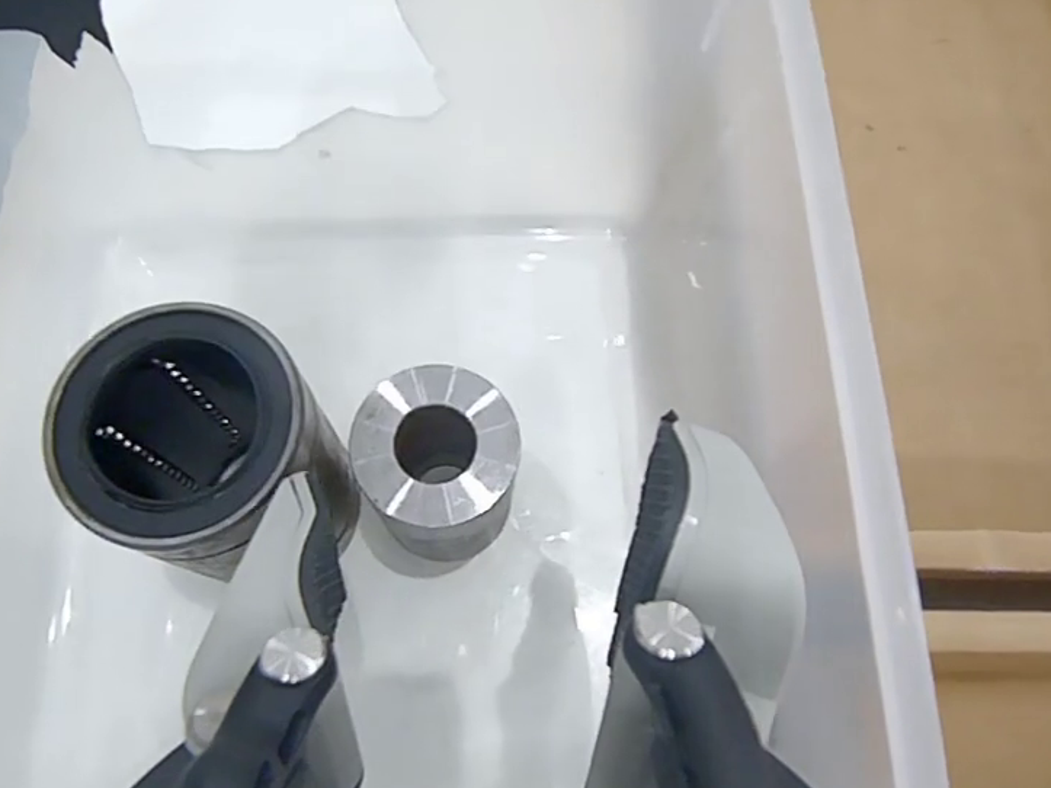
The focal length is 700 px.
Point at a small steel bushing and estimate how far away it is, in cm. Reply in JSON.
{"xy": [439, 457], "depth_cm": 16.7}
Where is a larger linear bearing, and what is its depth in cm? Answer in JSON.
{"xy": [173, 439], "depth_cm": 16.7}
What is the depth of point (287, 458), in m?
0.13
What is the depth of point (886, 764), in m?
0.10
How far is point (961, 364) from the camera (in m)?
0.21
